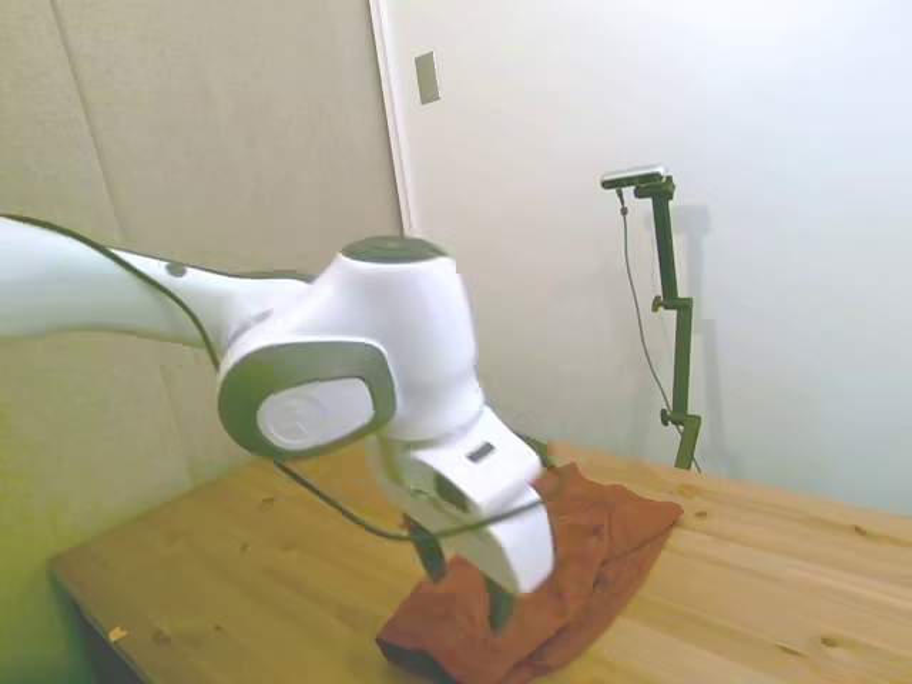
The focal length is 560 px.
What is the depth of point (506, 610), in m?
0.494
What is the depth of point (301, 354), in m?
0.344
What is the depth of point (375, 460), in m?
0.524
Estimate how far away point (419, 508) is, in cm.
48.9
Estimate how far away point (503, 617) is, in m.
0.496
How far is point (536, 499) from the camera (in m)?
0.408
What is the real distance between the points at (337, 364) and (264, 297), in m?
0.108
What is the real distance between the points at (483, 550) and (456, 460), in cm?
8.5
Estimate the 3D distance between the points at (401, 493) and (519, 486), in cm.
14.3
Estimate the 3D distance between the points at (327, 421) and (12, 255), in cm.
20.4
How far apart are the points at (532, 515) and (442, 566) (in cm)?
19.8
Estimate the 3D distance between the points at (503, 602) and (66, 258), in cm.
42.1
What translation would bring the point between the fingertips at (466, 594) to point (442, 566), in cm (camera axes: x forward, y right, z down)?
2.9, -2.4, -1.6
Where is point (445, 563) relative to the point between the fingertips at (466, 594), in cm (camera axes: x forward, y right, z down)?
3.1, -2.1, -1.8
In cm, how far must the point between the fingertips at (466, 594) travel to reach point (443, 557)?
4.3
